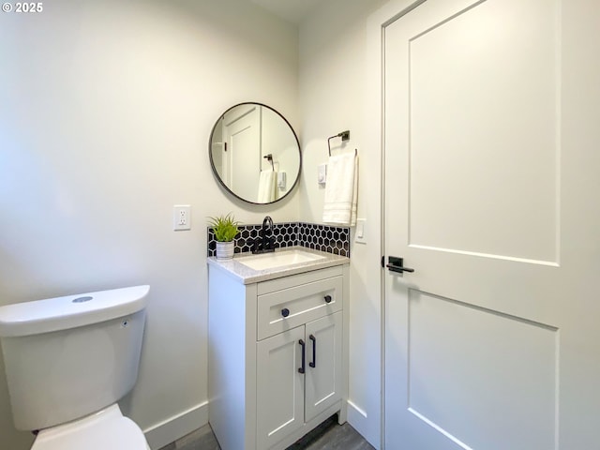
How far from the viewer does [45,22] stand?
107cm

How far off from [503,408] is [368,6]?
6.14ft

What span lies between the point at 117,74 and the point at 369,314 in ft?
5.56

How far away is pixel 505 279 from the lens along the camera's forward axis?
0.92m

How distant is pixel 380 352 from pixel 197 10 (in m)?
2.06

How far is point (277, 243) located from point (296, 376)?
2.64ft

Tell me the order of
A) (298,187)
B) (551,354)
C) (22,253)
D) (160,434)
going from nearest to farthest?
(551,354)
(22,253)
(160,434)
(298,187)

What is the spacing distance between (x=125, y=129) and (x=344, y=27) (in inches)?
51.1

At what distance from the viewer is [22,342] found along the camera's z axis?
89cm

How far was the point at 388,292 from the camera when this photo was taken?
1.28 metres

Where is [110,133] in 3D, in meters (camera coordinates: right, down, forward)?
(-0.88, -0.42, 1.21)

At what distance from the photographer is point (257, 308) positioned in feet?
3.67

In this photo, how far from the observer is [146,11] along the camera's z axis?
1277 millimetres

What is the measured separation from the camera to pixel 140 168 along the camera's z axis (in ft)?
4.20

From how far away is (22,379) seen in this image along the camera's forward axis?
35.6 inches

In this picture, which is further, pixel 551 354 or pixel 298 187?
pixel 298 187

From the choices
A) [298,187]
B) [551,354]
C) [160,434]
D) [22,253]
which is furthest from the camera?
[298,187]

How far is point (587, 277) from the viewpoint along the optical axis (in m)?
0.76

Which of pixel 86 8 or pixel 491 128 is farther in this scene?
pixel 86 8

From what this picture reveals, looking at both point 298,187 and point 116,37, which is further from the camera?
point 298,187

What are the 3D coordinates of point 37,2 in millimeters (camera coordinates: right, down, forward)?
(-1072, -911, 1064)

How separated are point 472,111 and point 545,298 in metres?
0.70

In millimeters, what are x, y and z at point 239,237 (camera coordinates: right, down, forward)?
(-371, 78, 1595)
